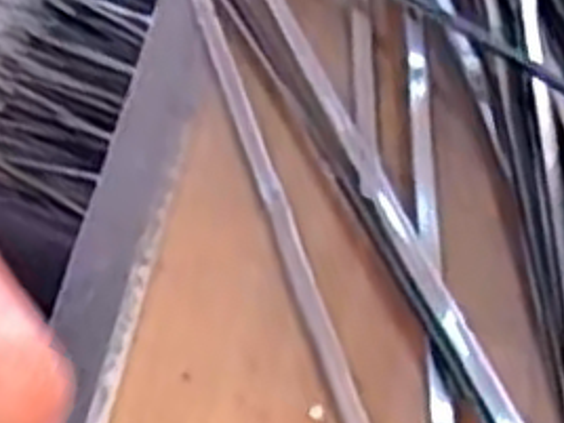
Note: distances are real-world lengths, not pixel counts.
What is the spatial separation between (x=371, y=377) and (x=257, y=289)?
0.101ft

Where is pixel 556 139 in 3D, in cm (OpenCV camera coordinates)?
(5.7, -1.5, 28.8)

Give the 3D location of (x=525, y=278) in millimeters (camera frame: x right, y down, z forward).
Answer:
(50, 14, 281)

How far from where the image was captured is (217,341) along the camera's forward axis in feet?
0.903

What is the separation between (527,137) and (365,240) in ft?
0.134

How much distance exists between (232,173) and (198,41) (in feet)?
0.130

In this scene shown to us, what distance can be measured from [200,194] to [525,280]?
0.072 m

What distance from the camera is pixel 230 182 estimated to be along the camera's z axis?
0.301 m

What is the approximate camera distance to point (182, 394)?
0.270m

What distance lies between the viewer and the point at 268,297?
0.925 ft

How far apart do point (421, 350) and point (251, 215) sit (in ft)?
0.160

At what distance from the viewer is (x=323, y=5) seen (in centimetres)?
33.5

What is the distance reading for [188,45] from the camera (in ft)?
1.067

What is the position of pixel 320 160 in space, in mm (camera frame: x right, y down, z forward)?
(8, -11, 300)

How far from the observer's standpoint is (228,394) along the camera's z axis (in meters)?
0.270

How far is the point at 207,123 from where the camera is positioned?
0.313 m

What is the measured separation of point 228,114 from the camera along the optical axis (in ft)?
1.027
